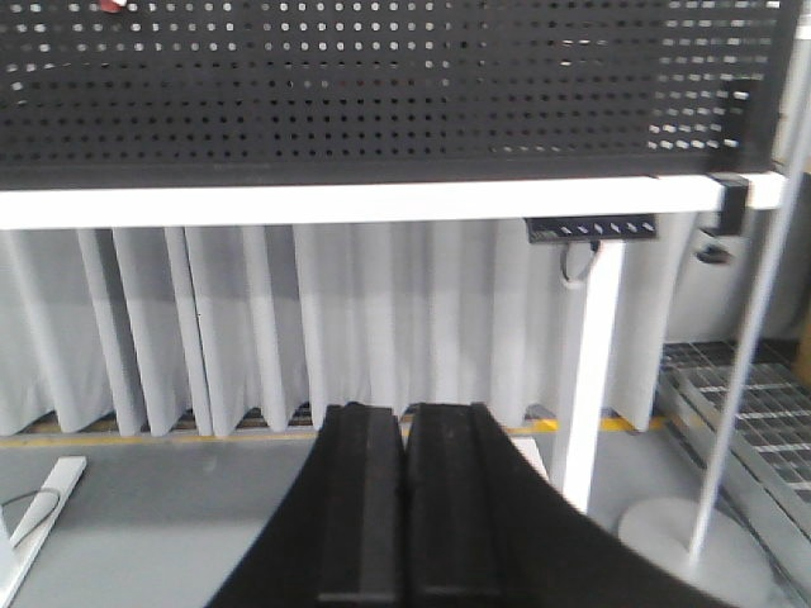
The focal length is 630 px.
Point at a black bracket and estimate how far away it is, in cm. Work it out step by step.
Pixel: (736, 186)
Opposite edges: (722, 236), (731, 173)
Size in the image = √((731 − 722)² + (236 − 173)²) = 64 px
Real size ≈ 6.3 cm
Distance = focal length × real size ÷ size in the image = 630 × 6.3 ÷ 64 = 62.0 cm
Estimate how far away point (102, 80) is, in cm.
56.9
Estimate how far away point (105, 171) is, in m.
0.603
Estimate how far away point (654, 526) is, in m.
1.294
